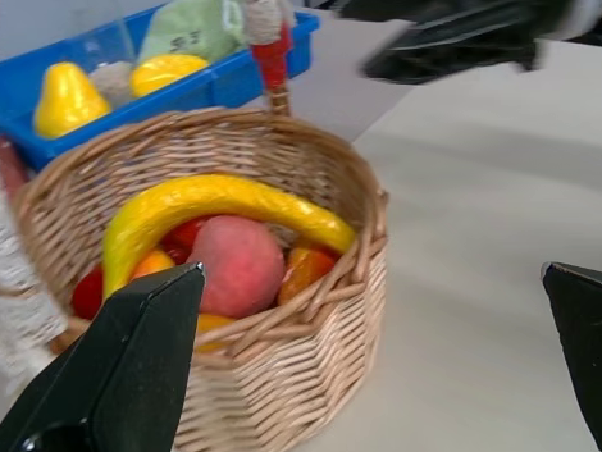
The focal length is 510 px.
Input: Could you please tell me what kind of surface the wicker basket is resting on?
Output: A plain, light-coloured flat surface
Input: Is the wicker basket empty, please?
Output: No, the wicker basket has fruit-like items in it.
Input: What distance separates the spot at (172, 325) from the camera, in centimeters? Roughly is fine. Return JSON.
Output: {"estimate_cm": 9}
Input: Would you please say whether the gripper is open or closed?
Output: It is open
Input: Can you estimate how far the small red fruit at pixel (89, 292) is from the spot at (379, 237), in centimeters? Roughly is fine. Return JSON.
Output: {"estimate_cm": 17}
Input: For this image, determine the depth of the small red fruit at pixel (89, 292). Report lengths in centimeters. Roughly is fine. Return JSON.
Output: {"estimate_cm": 29}
